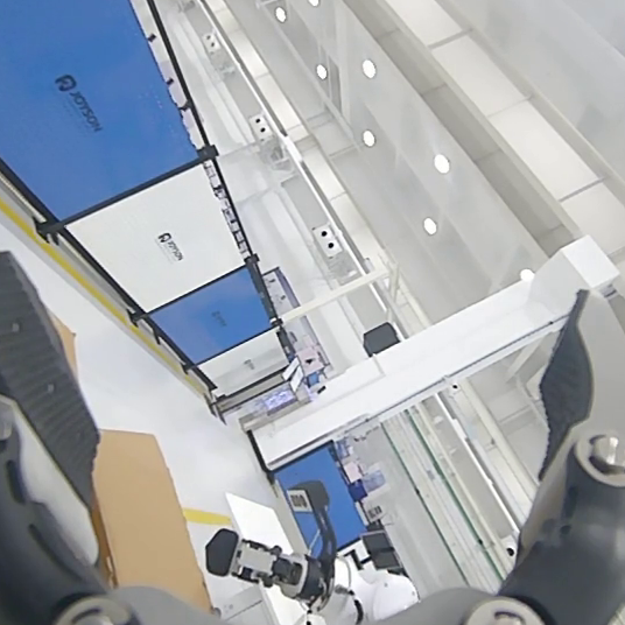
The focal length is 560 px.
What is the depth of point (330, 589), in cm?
70.7
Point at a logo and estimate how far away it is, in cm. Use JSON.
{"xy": [62, 83], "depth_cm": 268.8}
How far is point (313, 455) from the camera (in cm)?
806.3
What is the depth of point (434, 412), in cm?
943.5
